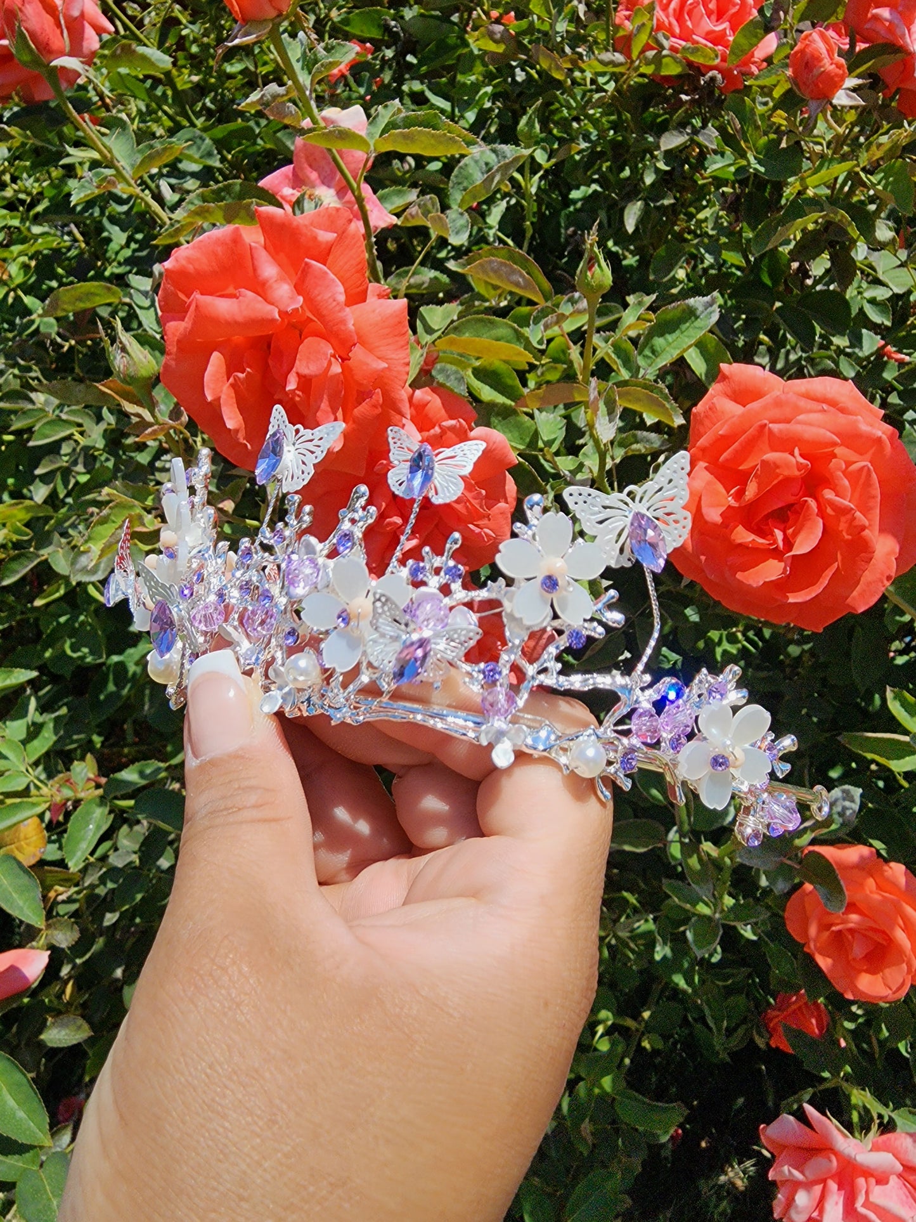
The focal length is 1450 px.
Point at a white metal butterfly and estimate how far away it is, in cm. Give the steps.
Position in the image: (635, 501)
Edges: (582, 528), (686, 491)
Size in the image = √((686 - 582)² + (528 - 491)²) = 110 px
Real size ≈ 2.0 cm
Distance from the camera = focal length · real size / size in the image = 1450 · 2.0 / 110 = 26.4 cm
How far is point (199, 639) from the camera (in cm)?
26.9
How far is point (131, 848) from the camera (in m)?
0.34
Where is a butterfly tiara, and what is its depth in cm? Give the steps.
Position in the image: (447, 616)
Edges: (125, 528), (823, 792)
Size in the image = √((823 - 125)² + (792 - 528)²) = 746 px
Real size ≈ 13.2 cm
Distance from the camera = focal length · real size / size in the image = 1450 · 13.2 / 746 = 25.7 cm
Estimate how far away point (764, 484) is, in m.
0.26
